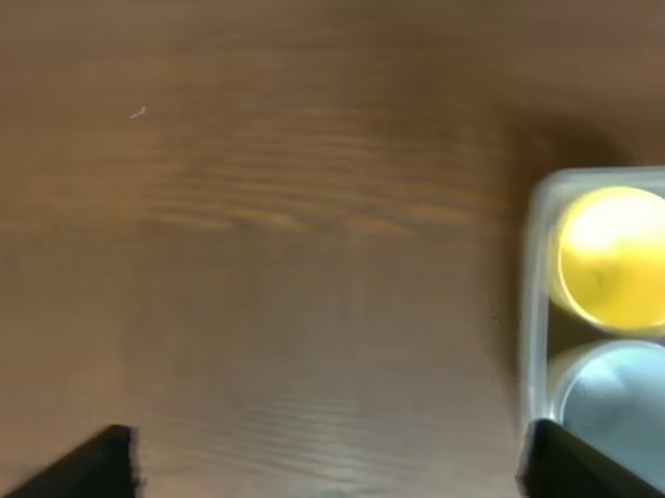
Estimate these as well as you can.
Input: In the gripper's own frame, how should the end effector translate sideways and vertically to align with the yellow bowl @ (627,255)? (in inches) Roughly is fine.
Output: You'd move 8 in right and 3 in down.
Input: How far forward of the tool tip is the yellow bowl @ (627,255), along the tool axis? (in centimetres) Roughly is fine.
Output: 23 cm more.
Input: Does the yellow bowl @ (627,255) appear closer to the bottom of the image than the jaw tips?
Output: No.
